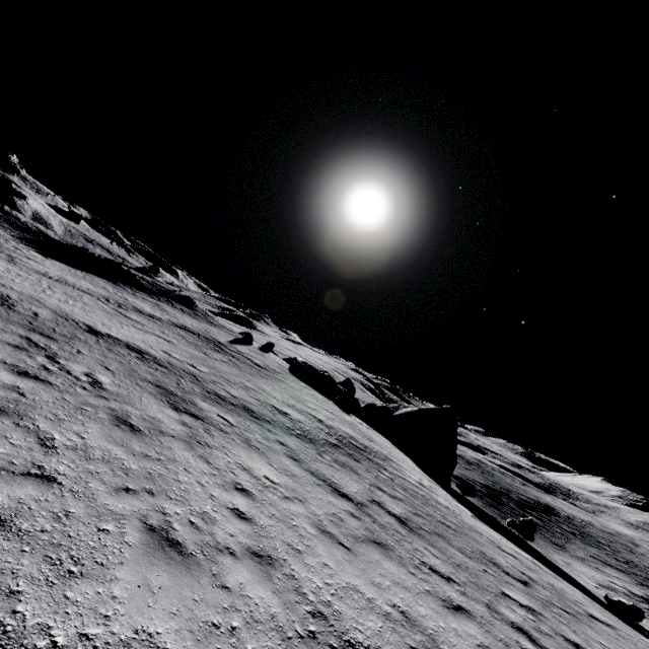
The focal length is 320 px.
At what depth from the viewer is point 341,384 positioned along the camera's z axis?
6231 cm

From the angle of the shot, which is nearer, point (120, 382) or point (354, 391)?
point (120, 382)

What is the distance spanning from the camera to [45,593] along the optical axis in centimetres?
370

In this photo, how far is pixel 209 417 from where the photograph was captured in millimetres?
11641

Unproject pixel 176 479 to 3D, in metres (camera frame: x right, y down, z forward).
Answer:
(-3.21, 3.37, 7.07)

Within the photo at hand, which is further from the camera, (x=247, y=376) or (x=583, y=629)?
(x=247, y=376)

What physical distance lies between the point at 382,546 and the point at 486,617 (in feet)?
8.92

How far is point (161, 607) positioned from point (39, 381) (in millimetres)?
6787

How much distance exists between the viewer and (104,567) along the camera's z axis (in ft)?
14.3

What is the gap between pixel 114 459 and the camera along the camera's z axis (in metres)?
6.64

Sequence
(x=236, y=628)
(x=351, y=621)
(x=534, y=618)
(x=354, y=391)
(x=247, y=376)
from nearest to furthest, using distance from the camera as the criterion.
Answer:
1. (x=236, y=628)
2. (x=351, y=621)
3. (x=534, y=618)
4. (x=247, y=376)
5. (x=354, y=391)

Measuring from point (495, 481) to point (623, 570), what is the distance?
1957 centimetres

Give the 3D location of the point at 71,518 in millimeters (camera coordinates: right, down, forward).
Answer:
(-3752, 2880, 4812)

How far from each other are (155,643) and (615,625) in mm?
15879

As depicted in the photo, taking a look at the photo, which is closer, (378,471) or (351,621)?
(351,621)

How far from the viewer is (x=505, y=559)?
12430 millimetres

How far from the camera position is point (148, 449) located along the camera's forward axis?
763cm

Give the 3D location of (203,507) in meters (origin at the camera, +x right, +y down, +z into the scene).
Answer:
(-2.46, 3.71, 6.58)

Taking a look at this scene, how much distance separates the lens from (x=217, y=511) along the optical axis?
668 centimetres

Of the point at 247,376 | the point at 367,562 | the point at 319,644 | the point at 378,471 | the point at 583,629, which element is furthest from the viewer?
the point at 247,376

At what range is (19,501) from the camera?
15.3ft

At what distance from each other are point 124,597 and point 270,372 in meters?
24.5

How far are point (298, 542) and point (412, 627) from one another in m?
2.62
